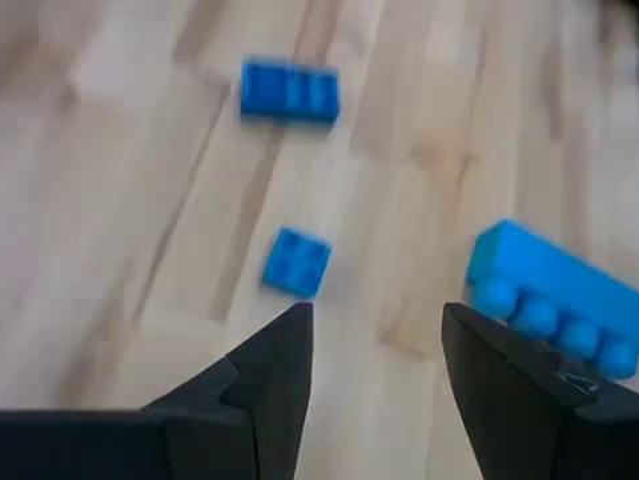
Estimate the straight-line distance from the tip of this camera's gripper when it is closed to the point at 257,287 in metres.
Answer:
0.151

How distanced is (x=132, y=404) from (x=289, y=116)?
191mm

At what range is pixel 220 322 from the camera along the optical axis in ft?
0.785

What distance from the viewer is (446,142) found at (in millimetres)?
323

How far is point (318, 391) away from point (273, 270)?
0.072 metres

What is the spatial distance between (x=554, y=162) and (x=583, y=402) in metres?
0.340

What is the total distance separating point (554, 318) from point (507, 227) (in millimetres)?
64

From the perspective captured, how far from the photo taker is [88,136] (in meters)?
0.254

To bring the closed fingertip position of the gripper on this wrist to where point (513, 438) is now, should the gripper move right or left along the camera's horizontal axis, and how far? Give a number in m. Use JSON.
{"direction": "right", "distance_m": 0.017}

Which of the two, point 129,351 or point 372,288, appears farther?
point 372,288

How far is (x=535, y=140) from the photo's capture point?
0.349 m

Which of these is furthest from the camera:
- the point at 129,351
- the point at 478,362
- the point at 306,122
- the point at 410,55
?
the point at 410,55

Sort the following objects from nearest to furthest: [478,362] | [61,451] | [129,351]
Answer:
[61,451] → [478,362] → [129,351]

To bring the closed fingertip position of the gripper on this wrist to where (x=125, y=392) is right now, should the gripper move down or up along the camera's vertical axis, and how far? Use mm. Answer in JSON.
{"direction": "down", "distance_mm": 56}

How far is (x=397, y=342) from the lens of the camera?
0.261 metres

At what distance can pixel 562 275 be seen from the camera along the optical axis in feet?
0.880

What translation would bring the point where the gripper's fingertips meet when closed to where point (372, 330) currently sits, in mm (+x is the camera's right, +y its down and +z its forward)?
(16, 34, 151)

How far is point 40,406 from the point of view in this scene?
0.206 metres

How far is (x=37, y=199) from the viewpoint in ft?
0.776

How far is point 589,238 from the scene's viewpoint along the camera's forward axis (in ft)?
1.079

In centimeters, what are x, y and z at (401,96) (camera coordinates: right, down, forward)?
(6.3, -10.9, 32.6)

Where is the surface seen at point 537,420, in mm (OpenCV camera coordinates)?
(33, 27, 62)

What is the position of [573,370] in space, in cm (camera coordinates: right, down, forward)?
(4.1, 2.1, 6.7)

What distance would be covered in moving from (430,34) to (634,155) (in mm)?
216

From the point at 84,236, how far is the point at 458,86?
29.0cm

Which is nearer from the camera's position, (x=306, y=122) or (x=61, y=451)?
(x=61, y=451)

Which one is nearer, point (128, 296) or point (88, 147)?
point (128, 296)
